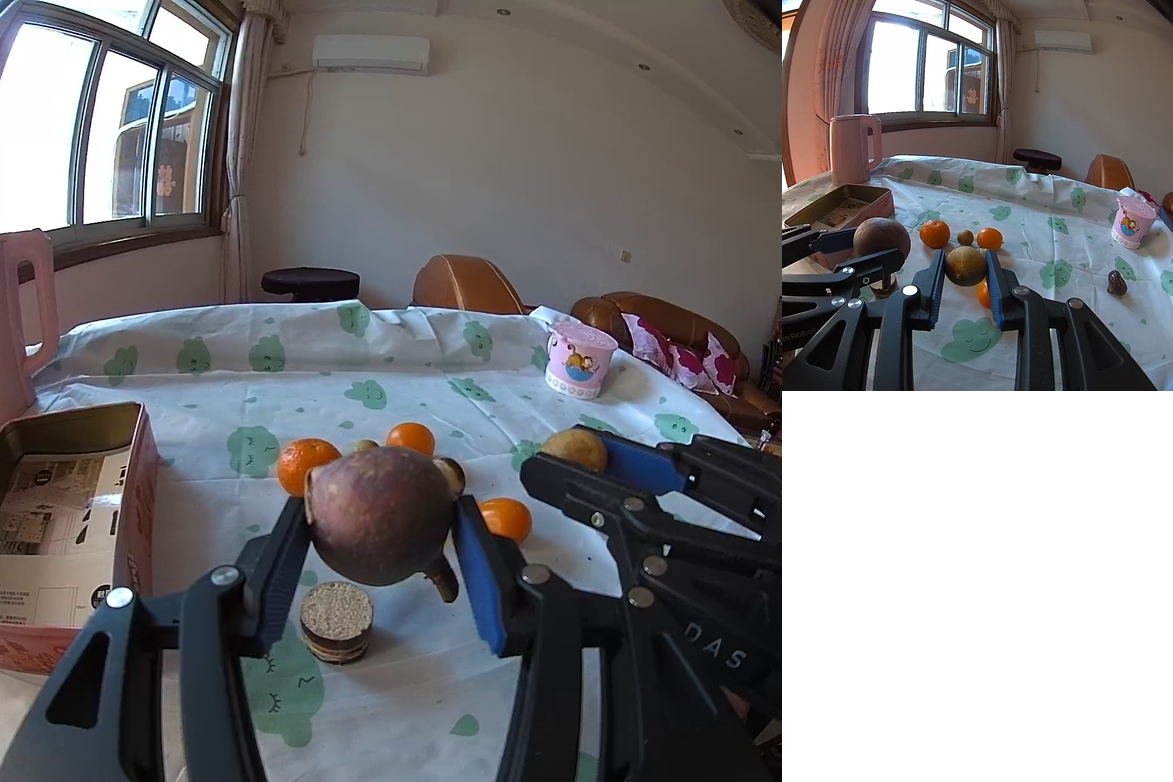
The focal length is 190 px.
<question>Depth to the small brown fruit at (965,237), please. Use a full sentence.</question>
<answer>The small brown fruit at (965,237) has a depth from the camera of 11 inches.</answer>
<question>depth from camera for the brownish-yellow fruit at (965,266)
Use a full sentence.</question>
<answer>The distance between the lens and the brownish-yellow fruit at (965,266) is 4 inches.</answer>
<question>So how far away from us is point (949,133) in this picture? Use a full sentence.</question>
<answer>From where the picture was taken, point (949,133) is about 70 inches away.</answer>
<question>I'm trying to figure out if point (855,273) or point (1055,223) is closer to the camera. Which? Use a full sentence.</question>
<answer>Measured from the camera, the closer of point (855,273) and point (1055,223) is point (855,273).</answer>
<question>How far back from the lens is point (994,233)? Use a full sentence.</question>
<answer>In this image, the depth of point (994,233) is roughly 11 inches.</answer>
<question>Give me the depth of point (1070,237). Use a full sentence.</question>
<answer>Point (1070,237) appears at a camera distance of 13 inches.</answer>
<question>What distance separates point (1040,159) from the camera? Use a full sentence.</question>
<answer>The photo places point (1040,159) at a depth of 78 inches.</answer>
